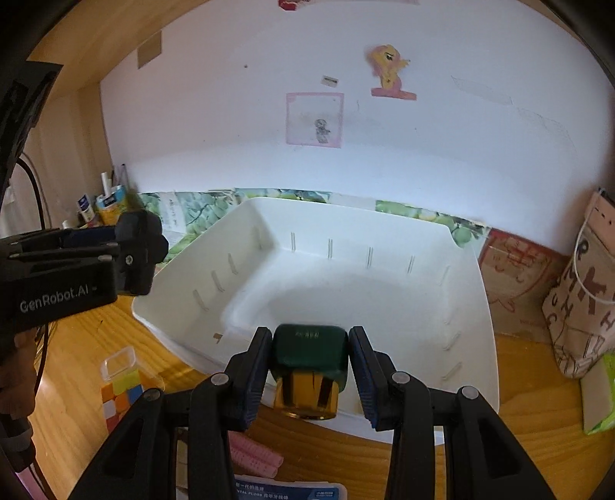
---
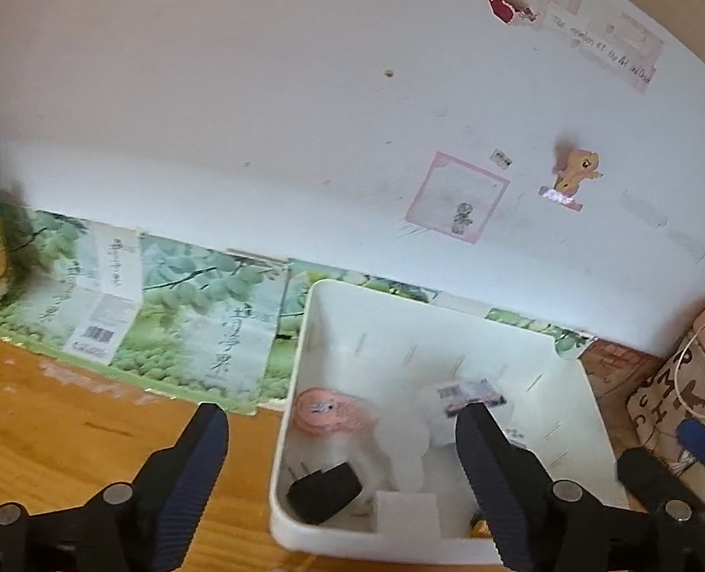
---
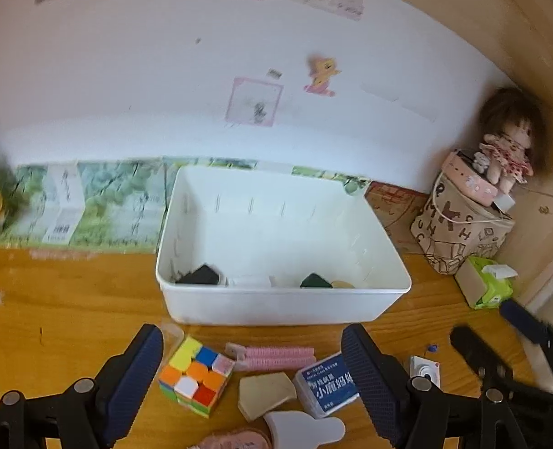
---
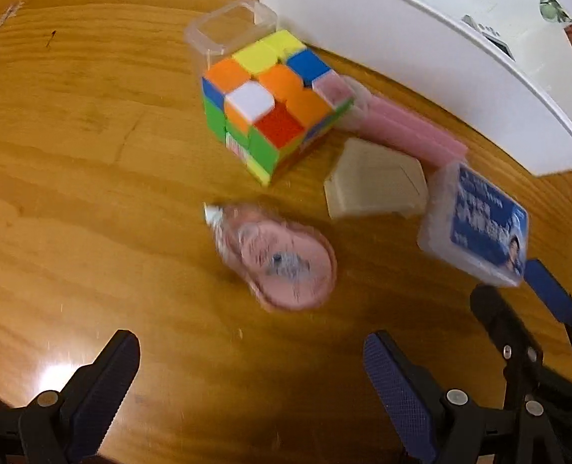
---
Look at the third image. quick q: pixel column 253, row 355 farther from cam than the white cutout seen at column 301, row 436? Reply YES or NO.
YES
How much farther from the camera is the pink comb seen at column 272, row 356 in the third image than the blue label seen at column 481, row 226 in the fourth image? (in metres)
0.118
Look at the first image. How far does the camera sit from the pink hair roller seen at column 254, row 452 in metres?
0.142
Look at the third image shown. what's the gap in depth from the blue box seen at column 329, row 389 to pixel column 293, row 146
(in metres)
0.188
